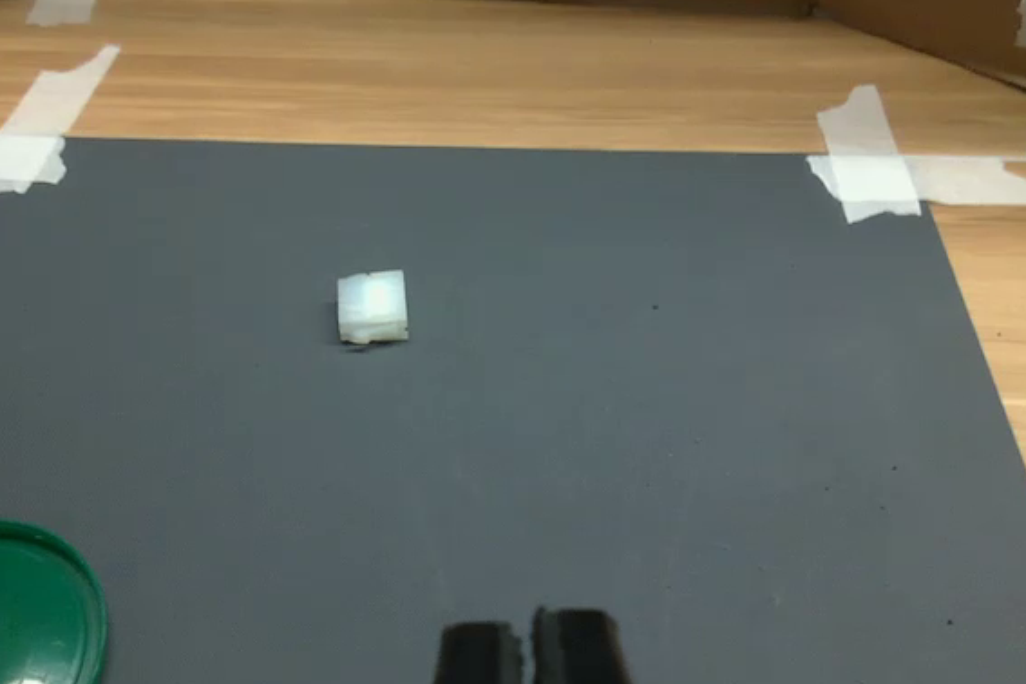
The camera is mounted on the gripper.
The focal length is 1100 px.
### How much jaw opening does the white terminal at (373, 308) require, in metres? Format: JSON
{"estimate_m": 0.024}

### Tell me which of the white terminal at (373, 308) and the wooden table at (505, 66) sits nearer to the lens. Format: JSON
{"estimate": "white terminal"}

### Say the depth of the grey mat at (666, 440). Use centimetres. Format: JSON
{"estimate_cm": 36.1}

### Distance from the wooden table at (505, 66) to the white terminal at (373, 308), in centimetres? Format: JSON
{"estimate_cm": 18.6}

